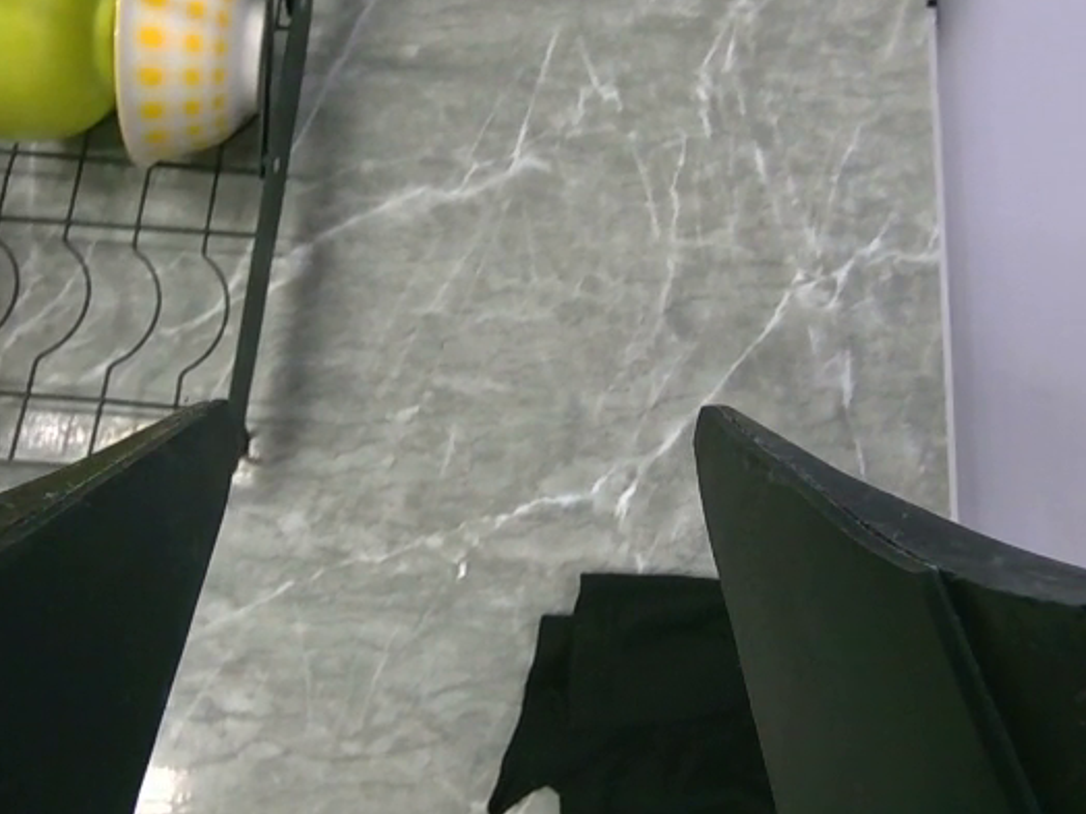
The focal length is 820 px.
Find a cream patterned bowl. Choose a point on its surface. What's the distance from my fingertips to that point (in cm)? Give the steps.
Where the fingertips would meet: pixel (458, 422), depth ≈ 14.9 cm
Cream patterned bowl: pixel (189, 34), depth ≈ 35.4 cm
Forward = object depth - fingertip depth = 35.4 - 14.9 = 20.5 cm
Right of the fingertips ≈ -12.5 cm
Down from the fingertips ≈ -14.4 cm
Distance = sqrt(forward^2 + right^2 + down^2) = sqrt(20.5^2 + (-12.5)^2 + (-14.4)^2) = 28.0 cm
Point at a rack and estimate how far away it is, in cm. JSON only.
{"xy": [23, 299], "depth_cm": 42.5}
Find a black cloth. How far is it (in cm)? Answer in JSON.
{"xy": [635, 719], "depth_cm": 36.6}
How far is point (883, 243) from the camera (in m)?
0.478
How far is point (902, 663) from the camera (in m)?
0.076
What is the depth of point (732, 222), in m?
0.473
